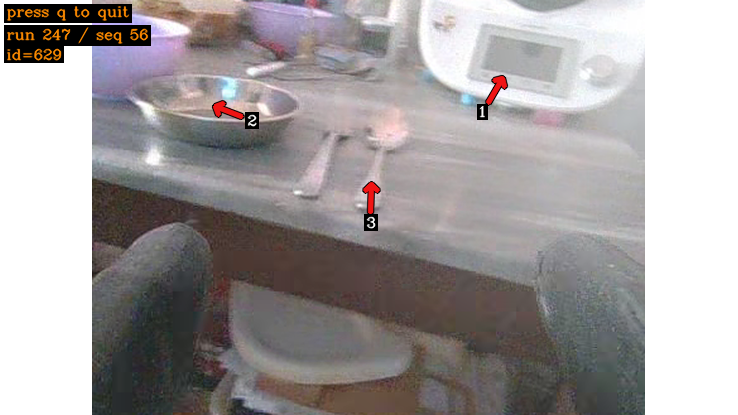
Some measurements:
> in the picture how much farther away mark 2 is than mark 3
8.0 centimetres.
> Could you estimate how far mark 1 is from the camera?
69.9 centimetres.
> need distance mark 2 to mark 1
40.1 centimetres.
